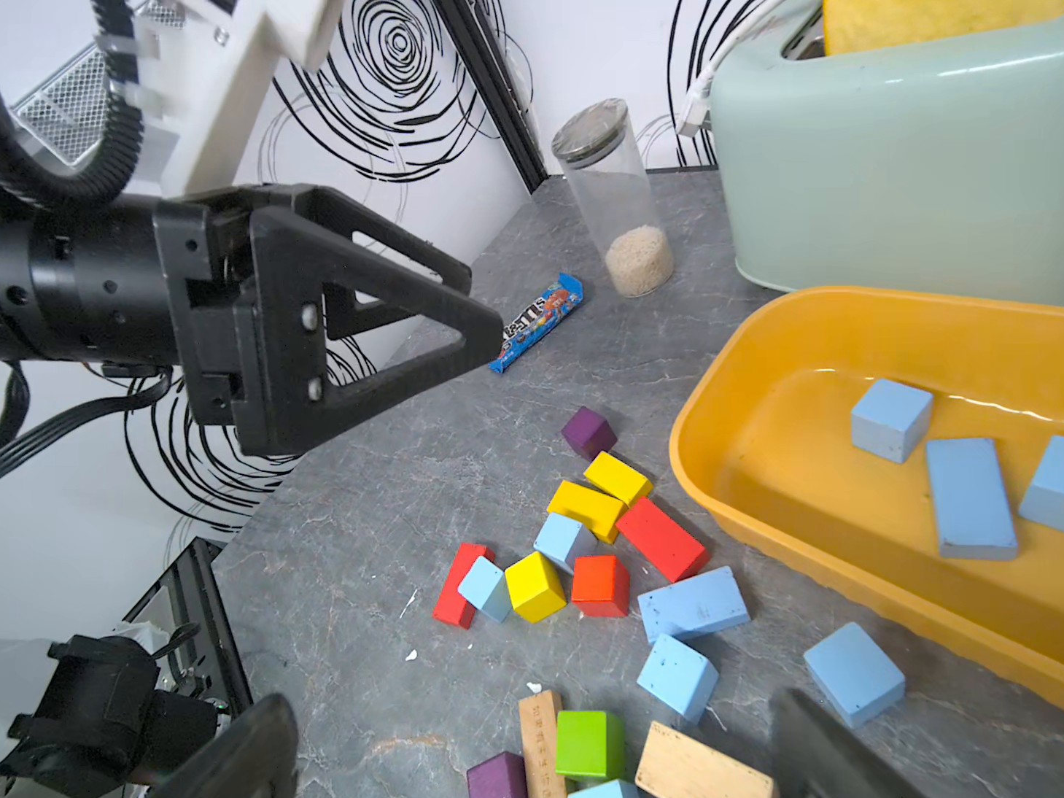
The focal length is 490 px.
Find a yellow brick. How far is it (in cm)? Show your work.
Pixel: (534, 585)
Endpoints: (519, 561), (548, 615)
Apparent size = sqrt((548 - 519)**2 + (615 - 561)**2) = 61 px
Real size ~ 4.1 cm
Distance from the camera = focal length * real size / apparent size = 490 * 4.1 / 61 = 32.9 cm
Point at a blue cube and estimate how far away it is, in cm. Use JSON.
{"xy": [860, 679], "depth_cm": 22.6}
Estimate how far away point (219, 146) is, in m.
0.16
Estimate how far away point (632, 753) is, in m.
0.28
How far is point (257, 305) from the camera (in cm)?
13.7
